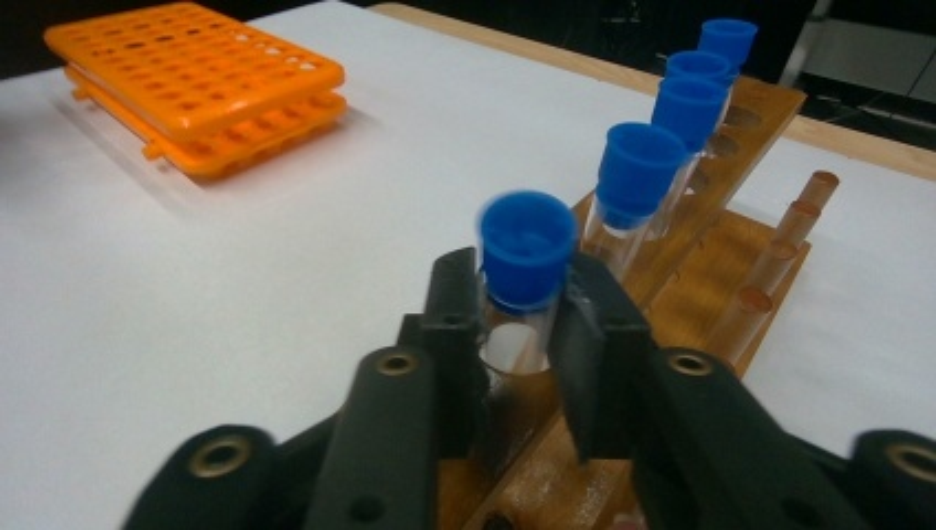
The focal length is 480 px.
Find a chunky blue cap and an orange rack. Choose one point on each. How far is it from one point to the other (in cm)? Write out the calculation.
Chunky blue cap: at (689, 98), depth ~ 12.3 cm
Orange rack: at (215, 89), depth ~ 30.6 cm
Gap in the image plane ~ 23.0 cm
Depth gap = 30.6 - 12.3 = 18.3 cm
Straight-line distance = sqrt(gap in the image plane**2 + depth gap**2) = sqrt(23.0**2 + 18.3**2) = 29.4 cm
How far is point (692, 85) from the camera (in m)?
0.121
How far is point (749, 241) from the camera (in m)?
0.243
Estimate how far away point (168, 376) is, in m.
0.204
